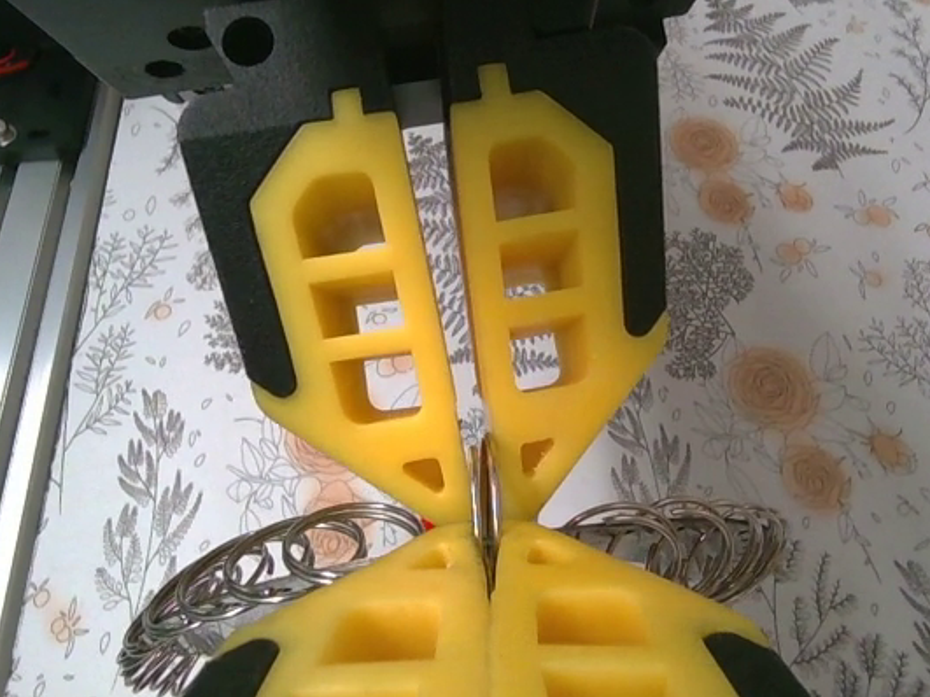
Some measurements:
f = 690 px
Relative to the gripper, the wallpaper at (843,380) is on the right.
The approach-axis offset between the TCP and the wallpaper at (843,380) is 194mm.
